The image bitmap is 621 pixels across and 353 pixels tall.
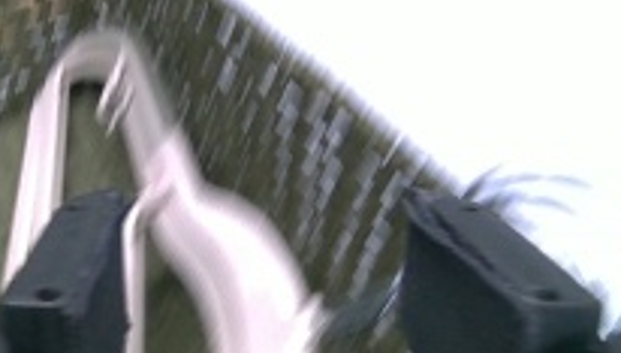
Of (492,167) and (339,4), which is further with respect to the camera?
(339,4)

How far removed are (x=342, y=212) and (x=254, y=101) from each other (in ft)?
0.17

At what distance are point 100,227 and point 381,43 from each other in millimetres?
348

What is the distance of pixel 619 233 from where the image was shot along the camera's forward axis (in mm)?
331

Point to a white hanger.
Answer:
[221, 294]

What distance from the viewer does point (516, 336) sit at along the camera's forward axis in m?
0.07

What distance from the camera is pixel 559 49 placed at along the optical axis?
424mm

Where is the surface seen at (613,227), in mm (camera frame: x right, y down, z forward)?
(139, 25, 333)

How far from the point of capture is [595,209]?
34.0cm

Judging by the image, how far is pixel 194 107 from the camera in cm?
29.0

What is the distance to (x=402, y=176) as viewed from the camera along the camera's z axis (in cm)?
19.5

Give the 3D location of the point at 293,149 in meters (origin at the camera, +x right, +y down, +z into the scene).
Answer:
(-0.007, -0.010, 0.237)

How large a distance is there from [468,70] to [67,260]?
0.35m

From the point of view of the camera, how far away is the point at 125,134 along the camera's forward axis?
331 millimetres

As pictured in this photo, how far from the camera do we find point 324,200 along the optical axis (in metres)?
0.24

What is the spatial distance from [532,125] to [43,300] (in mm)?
341

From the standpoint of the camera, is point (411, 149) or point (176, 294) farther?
point (176, 294)

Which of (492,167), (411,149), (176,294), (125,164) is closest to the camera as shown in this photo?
(411,149)
